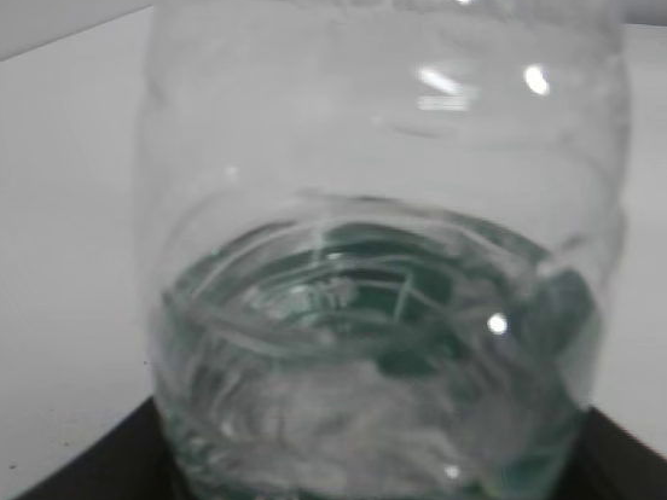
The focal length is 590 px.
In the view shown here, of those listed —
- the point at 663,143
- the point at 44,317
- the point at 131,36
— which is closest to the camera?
the point at 44,317

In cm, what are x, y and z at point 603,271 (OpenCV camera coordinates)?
(10.6, 0.8, 23.4)

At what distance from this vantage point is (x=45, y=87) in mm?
402

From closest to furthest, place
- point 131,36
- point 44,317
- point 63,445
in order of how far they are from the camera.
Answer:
point 63,445 < point 44,317 < point 131,36

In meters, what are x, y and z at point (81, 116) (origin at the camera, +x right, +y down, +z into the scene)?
(-0.153, -0.082, 0.364)

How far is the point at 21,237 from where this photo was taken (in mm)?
256

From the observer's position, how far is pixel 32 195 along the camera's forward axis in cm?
28.6

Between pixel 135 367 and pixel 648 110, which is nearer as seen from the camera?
pixel 135 367

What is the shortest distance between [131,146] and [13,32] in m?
0.207

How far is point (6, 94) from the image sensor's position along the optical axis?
0.389 meters

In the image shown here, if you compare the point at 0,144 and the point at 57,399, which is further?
the point at 0,144

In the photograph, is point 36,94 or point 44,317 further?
point 36,94

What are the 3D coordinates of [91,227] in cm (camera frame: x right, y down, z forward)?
(-10.6, -1.0, 26.4)

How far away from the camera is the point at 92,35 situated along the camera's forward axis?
0.496m

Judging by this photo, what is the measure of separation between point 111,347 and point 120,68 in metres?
0.298

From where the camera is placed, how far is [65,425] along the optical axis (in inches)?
6.88

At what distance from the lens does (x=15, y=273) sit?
23.6 cm

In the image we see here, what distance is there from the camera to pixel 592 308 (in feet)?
0.710

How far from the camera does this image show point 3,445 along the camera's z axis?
17.0 cm

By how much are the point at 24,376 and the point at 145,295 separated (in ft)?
0.153

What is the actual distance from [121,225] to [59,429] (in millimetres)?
111

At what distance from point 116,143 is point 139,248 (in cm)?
11.0
